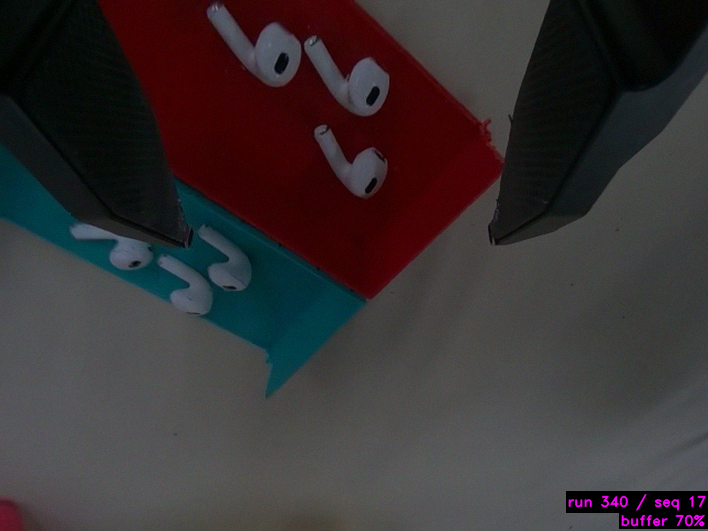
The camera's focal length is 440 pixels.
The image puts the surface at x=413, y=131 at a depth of 0.17 metres.
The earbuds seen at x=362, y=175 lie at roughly 0.16 metres from the camera.
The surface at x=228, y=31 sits 0.14 metres from the camera.
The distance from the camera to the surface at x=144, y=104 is 0.08 metres.
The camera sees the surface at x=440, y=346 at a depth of 0.24 metres.
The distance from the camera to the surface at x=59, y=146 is 0.06 metres.
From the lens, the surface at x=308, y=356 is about 0.19 metres away.
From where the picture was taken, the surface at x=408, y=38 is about 0.16 metres away.
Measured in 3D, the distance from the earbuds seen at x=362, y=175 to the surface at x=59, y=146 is 0.11 metres.
